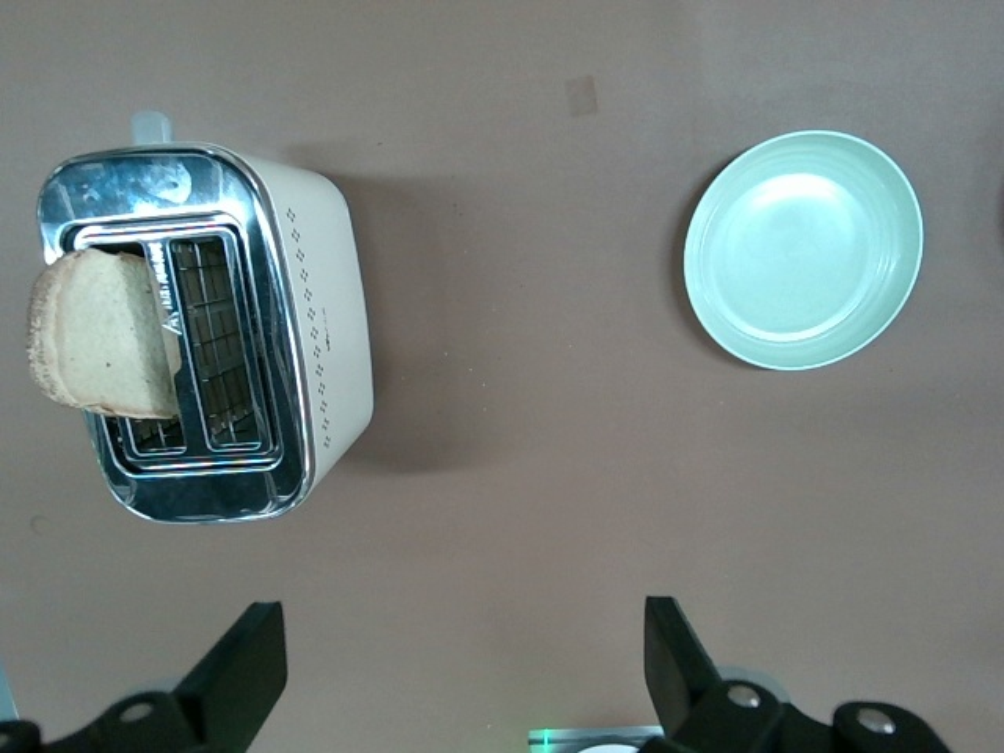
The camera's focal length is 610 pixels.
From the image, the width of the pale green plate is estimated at 20.3 centimeters.
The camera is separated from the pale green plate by 53.0 centimeters.
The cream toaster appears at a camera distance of 43.7 centimeters.
